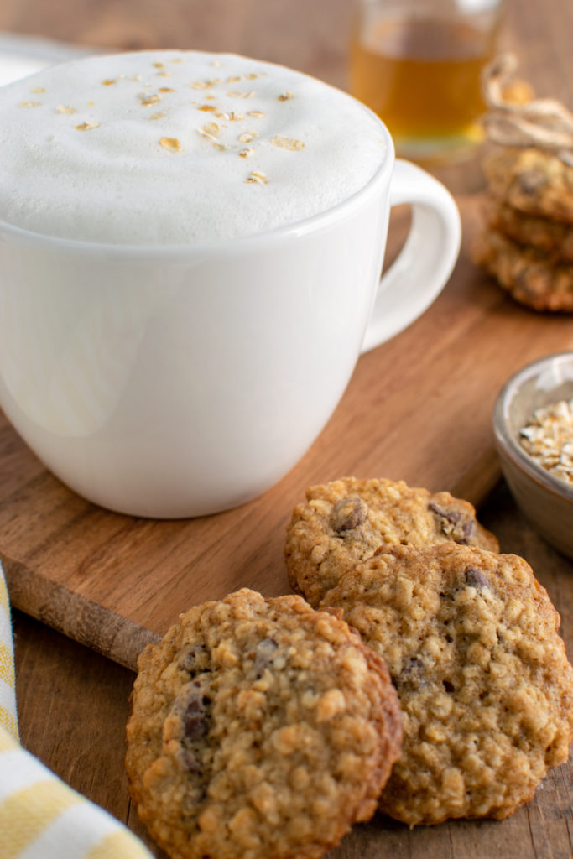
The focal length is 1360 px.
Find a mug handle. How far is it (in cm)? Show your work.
Position in the image: (415, 254)
Edges: (377, 346), (435, 179)
Span in pixels = sqrt((435 - 377)^2 + (346 - 179)^2) = 177 px
Real span: about 5.3 cm
Depth = focal length * real span / span in pixels = 1360 * 5.3 / 177 = 40.7 cm
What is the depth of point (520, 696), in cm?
31.3
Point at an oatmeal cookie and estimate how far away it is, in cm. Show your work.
Position in the image: (368, 526)
Edges: (286, 544), (471, 507)
Span in pixels = sqrt((471 - 286)^2 + (544 - 507)^2) = 189 px
Real span: about 4.9 cm
Depth = focal length * real span / span in pixels = 1360 * 4.9 / 189 = 35.3 cm
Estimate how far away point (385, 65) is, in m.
0.536
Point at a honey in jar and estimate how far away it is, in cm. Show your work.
Position in the image: (423, 81)
Edges: (383, 18), (467, 148)
Span in pixels = sqrt((467 - 383)^2 + (148 - 18)^2) = 155 px
Real span: about 6.2 cm
Depth = focal length * real span / span in pixels = 1360 * 6.2 / 155 = 54.4 cm
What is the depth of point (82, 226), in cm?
31.4
